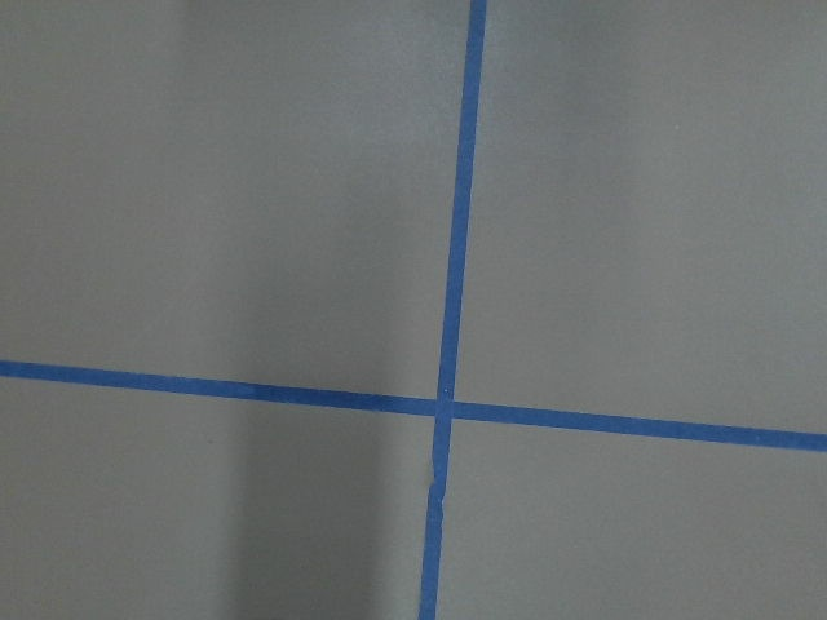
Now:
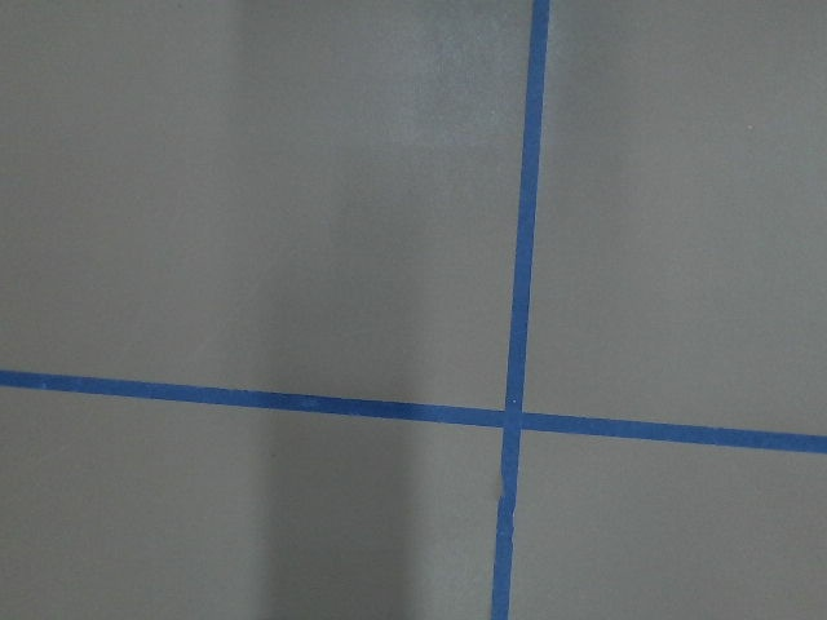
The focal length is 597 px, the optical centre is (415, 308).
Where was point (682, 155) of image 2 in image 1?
[612, 154]
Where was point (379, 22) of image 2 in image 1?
[322, 19]
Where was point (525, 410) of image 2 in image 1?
[456, 399]
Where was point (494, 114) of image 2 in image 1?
[431, 111]
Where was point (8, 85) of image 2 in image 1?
out of view
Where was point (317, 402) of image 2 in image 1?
[253, 389]
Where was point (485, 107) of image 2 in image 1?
[423, 104]
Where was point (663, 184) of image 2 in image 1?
[593, 181]
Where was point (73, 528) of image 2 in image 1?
[9, 513]
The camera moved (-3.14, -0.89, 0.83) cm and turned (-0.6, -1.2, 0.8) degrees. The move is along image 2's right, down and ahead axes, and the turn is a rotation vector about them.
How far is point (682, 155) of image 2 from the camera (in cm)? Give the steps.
In image 1: (612, 154)
Lens distortion: small
Without the rotation = (612, 154) rotated by (0.6, 1.2, -0.8) degrees = (624, 143)
Parallax in x = 624 - 682 = -58 px
Pixels from centre = 624 - 415 = 209 px
Depth = (focal length * move right - pixels from centre * move ahead) / parallax = (597 * (-3.14) - 209 * 0.83) / (-58) = (-1874.58 - 173.47) / (-58) = -2048.05 / (-58) = 35.3 cm
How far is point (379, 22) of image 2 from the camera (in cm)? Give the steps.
In image 1: (322, 19)
Lens distortion: small
Without the rotation = (322, 19) rotated by (0.6, 1.2, -0.8) degrees = (330, 13)
Parallax in x = 330 - 379 = -49 px
Pixels from centre = 330 - 415 = -85 px
Depth = (focal length * move right - pixels from centre * move ahead) / parallax = (597 * (-3.14) - (-85) * 0.83) / (-49) = (-1874.58 - (-70.55)) / (-49) = -1804.03 / (-49) = 36.8 cm
